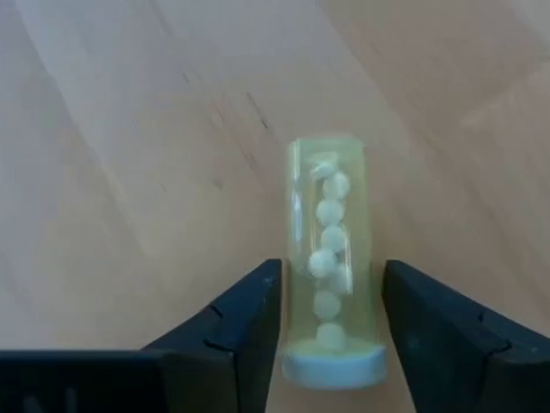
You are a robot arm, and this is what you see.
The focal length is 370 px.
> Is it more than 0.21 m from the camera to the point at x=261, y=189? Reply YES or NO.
NO.
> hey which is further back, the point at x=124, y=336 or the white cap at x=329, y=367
That would be the point at x=124, y=336.
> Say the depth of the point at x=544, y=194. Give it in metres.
About 0.10 m from the camera.
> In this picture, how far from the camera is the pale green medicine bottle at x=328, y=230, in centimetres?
Somewhere near 10 cm.
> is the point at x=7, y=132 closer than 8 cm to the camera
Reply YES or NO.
NO.
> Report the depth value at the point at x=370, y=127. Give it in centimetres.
That's 11 cm.
